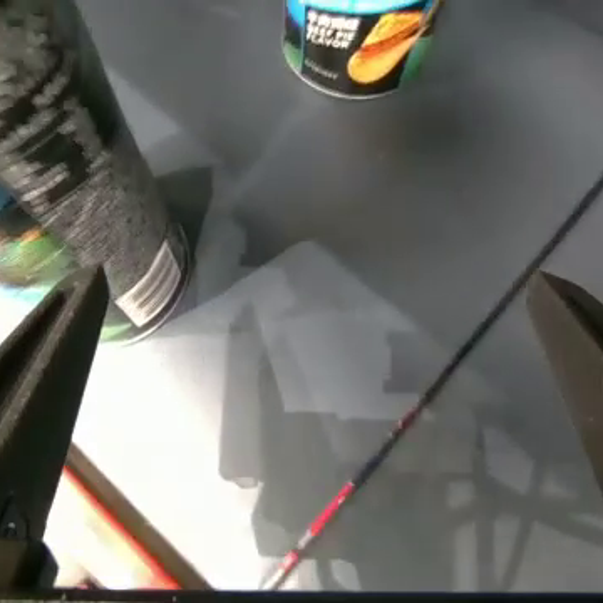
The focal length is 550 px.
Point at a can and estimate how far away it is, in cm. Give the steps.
Position in the image: (357, 41)
Edges: (283, 49), (427, 49)
Apparent size = 427 − 283 = 144 px
Physical size ≈ 6.6 cm
Distance from the camera = focal length × physical size / apparent size = 550 × 6.6 / 144 = 25.2 cm
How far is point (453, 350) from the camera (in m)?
0.210
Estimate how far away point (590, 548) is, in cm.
18.6
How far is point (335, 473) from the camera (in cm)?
19.4
